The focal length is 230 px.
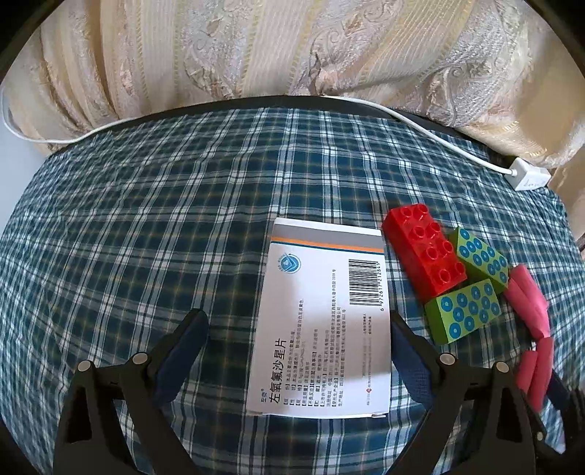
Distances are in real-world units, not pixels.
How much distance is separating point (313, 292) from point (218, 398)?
0.07m

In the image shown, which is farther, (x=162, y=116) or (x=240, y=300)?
(x=162, y=116)

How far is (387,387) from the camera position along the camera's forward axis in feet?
0.26

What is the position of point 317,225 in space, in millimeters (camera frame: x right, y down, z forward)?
(13, -13, 123)

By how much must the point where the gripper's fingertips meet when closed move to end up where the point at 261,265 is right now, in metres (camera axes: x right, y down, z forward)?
(-0.019, -0.025, 0.001)

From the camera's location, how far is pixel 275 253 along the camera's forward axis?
112mm

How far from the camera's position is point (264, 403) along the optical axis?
76 millimetres

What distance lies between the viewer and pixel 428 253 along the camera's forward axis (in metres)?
0.12

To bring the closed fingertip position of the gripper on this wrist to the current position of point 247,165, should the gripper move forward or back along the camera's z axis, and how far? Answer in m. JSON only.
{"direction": "forward", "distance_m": 0.049}

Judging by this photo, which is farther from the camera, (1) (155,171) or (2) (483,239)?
(1) (155,171)

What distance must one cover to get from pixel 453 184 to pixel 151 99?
16.56 inches

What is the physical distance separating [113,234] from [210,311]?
11.5cm

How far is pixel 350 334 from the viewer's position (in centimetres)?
9.3

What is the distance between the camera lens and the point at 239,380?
0.320 feet

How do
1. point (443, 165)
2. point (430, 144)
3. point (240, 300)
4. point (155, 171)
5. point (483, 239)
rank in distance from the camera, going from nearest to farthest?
point (240, 300) < point (483, 239) < point (155, 171) < point (443, 165) < point (430, 144)

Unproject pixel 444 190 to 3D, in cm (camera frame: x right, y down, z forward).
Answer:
(14.5, -5.6, 17.8)

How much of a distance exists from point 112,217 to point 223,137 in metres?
0.14

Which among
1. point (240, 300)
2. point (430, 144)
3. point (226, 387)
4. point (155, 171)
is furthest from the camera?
point (430, 144)

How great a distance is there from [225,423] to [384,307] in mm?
99

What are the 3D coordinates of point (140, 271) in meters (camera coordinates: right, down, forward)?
(-0.104, 0.016, 0.127)

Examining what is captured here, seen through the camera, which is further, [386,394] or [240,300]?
[240,300]

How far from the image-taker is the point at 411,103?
233 millimetres

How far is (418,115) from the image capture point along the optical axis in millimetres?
247

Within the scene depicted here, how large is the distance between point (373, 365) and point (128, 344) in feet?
0.45

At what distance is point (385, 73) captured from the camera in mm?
199

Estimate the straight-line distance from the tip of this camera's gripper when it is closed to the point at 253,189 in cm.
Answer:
9.1

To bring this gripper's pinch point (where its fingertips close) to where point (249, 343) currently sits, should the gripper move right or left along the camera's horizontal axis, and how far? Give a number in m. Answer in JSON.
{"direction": "left", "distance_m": 0.023}
